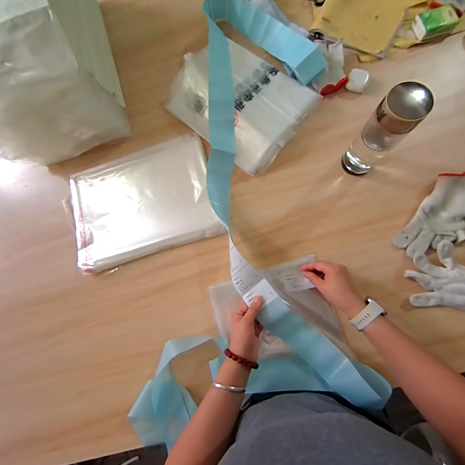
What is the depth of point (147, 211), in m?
0.528
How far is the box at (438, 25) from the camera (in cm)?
50.8
